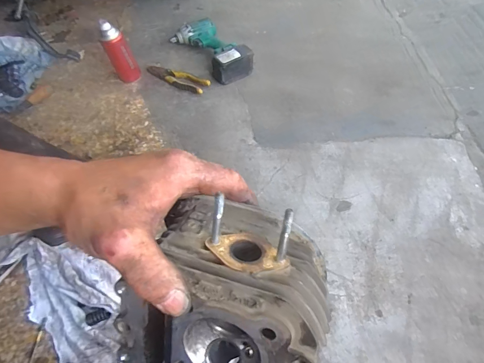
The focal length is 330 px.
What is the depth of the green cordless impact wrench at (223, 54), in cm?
95.4
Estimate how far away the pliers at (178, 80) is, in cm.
91.9
